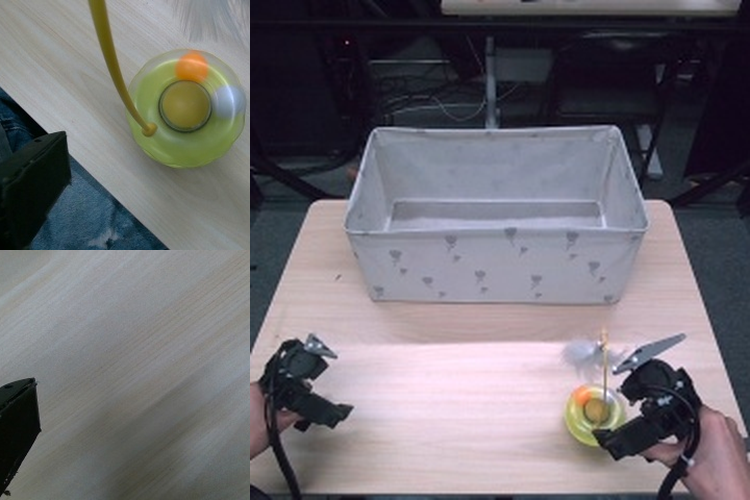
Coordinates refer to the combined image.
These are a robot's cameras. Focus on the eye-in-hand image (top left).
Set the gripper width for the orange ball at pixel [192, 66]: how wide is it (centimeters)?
Width-wise, the orange ball at pixel [192, 66] comes in at 2.3 centimeters.
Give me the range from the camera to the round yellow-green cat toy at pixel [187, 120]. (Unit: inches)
Looking through the camera, the round yellow-green cat toy at pixel [187, 120] is about 6.1 inches away.
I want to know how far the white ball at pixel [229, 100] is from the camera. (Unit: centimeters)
From the lens, the white ball at pixel [229, 100] is about 15.6 centimeters away.
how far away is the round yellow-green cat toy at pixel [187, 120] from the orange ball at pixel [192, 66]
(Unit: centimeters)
A straight line from the orange ball at pixel [192, 66] to the round yellow-green cat toy at pixel [187, 120] would be 3.9 centimeters long.
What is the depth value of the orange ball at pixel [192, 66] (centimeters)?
Measured from the camera, the orange ball at pixel [192, 66] is 16.1 centimeters away.
